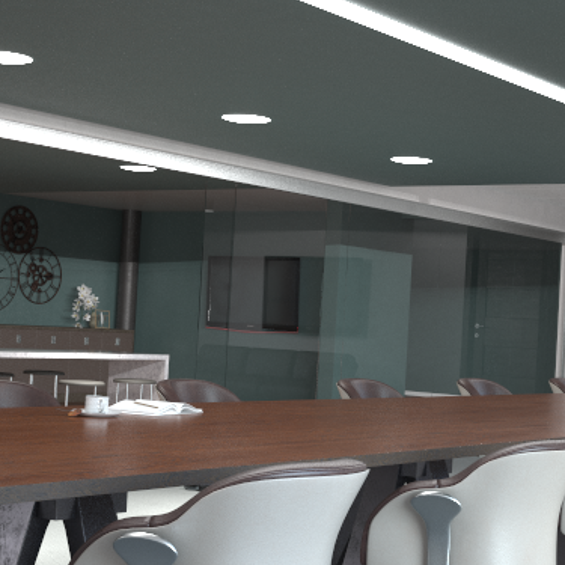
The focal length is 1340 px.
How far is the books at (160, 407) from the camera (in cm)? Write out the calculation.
Edges: (109, 406), (202, 410)
Real size ≈ 28.6 cm
Apparent size = √((202 − 109)² + (410 − 406)²) = 93 px
Distance = focal length × real size ÷ apparent size = 1340 × 28.6 ÷ 93 = 412.1 cm
